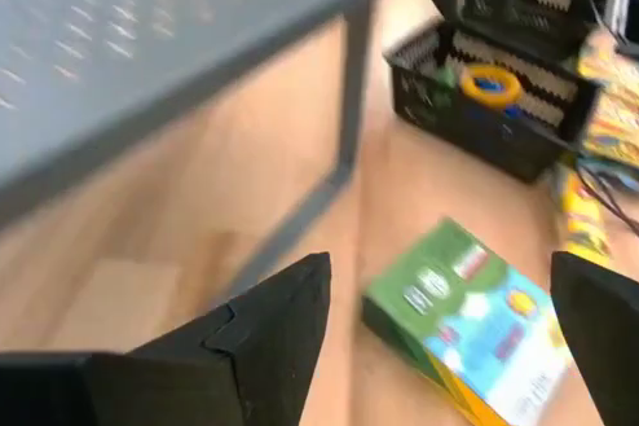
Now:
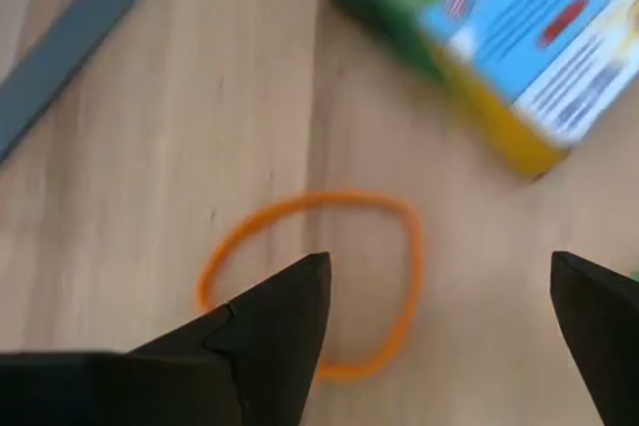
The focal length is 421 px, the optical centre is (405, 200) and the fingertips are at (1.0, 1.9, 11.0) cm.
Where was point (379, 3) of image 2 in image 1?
[400, 330]
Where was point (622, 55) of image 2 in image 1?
[547, 364]
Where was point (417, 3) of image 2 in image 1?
[424, 333]
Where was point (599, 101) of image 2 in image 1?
[538, 397]
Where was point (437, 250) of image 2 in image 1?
out of view
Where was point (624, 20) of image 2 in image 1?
[545, 339]
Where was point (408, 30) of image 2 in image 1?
[417, 348]
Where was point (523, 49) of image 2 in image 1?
[487, 363]
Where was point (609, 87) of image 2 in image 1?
[543, 387]
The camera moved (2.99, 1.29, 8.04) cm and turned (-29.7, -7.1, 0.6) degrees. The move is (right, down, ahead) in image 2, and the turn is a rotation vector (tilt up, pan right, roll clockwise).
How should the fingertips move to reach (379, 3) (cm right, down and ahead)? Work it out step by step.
Match in image 1: (400, 330)
Lens distortion: small
Corrected for the turn = (400, 330) rotated by (29.7, 7.1, -0.6) degrees = (453, 106)
Shift in y = 106 - 3 = 103 px
Pixels from centre = 106 - 200 = -94 px
Depth = (focal length * move down - pixels from centre * move ahead) / shift = (421 * 1.29 - (-94) * 8.04) / 103 = (543.09 - (-755.76)) / 103 = 1298.85 / 103 = 12.6 cm
Right of the camera = (x - centre x) * depth / focal length = (379 - 405) * 12.6 / 421 = -0.8 cm
Down from the camera = (y - centre y) * depth / focal length = (3 - 200) * 12.6 / 421 = -5.9 cm
Offset = (right, down, depth) - fingertips = (-0.8, -5.9, 12.6) - (1.0, 1.9, 11.0) = (-1.8, -7.8, 1.6) cm
If I closed now, would that point be between the fingertips? no
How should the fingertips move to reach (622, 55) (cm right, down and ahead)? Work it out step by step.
Match in image 1: (547, 364)
Lens distortion: small
Corrected for the turn = (547, 364) rotated by (29.7, 7.1, -0.6) degrees = (599, 138)
Shift in y = 138 - 55 = 83 px
Pixels from centre = 138 - 200 = -62 px
Depth = (focal length * move down - pixels from centre * move ahead) / shift = (421 * 1.29 - (-62) * 8.04) / 83 = (543.09 - (-498.48)) / 83 = 1041.57 / 83 = 12.5 cm
Right of the camera = (x - centre x) * depth / focal length = (622 - 405) * 12.5 / 421 = 6.4 cm
Down from the camera = (y - centre y) * depth / focal length = (55 - 200) * 12.5 / 421 = -4.3 cm
Offset = (right, down, depth) - fingertips = (6.4, -4.3, 12.5) - (1.0, 1.9, 11.0) = (5.4, -6.2, 1.5) cm
If I closed now, would that point be between the fingertips? no
